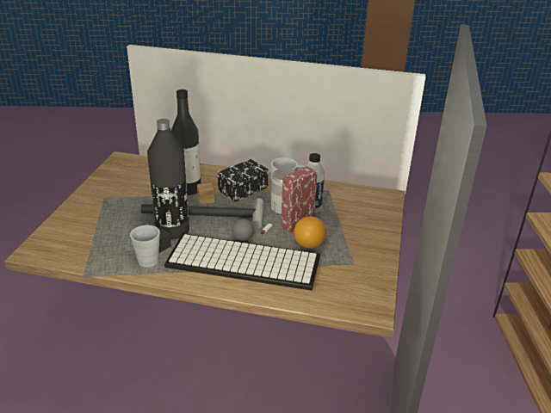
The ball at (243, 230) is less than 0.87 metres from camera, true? No.
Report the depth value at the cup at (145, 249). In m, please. Roughly 1.37 metres.
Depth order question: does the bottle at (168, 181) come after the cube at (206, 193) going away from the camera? No.
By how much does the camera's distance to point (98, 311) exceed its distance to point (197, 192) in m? Roughly 0.66 metres.
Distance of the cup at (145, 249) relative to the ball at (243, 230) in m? Roughly 0.25 metres.
